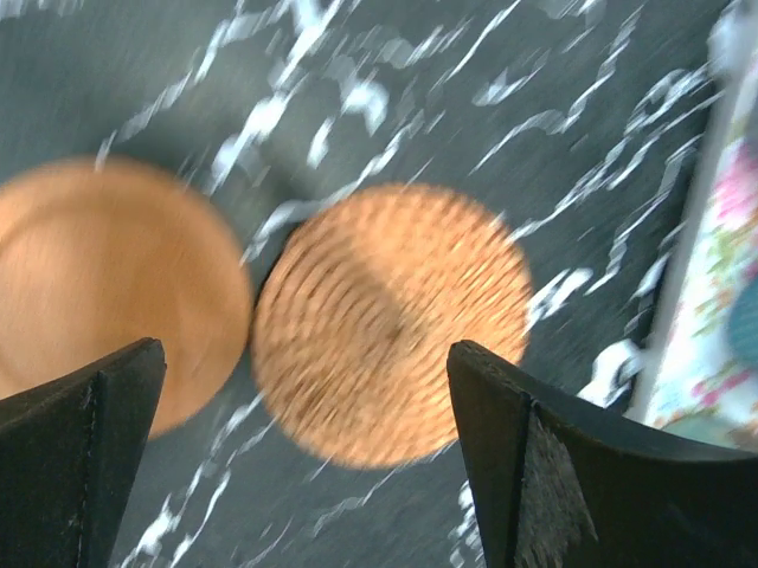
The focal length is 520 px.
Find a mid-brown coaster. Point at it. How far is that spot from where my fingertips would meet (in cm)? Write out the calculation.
Where the fingertips would meet: pixel (301, 350), depth ≈ 14.9 cm
Mid-brown coaster: pixel (399, 278), depth ≈ 18.3 cm
Forward = object depth - fingertip depth = 18.3 - 14.9 = 3.4 cm
Right of the fingertips ≈ 3.3 cm
Down from the fingertips ≈ -2.1 cm
Distance = √(forward² + right² + down²) = √(3.4² + 3.3² + (-2.1)²) = 5.2 cm
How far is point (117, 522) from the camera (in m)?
0.12
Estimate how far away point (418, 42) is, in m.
0.17
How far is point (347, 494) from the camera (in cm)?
20.5
